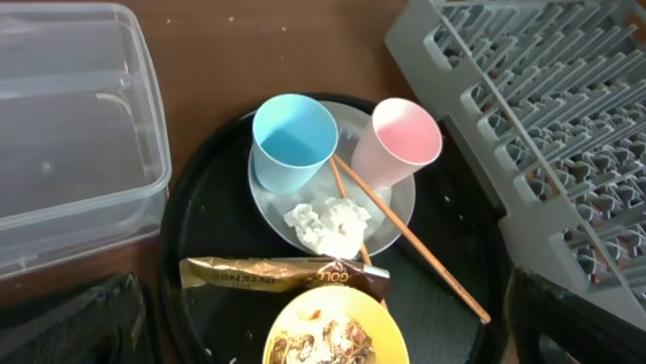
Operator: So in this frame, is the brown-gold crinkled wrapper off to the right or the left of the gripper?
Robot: left
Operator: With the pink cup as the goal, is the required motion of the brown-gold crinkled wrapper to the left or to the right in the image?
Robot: right
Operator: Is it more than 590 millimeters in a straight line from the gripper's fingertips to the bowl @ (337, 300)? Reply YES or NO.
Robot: NO
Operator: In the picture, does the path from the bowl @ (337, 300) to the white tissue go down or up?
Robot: up
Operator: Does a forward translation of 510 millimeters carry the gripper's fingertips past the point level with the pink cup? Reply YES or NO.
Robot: YES
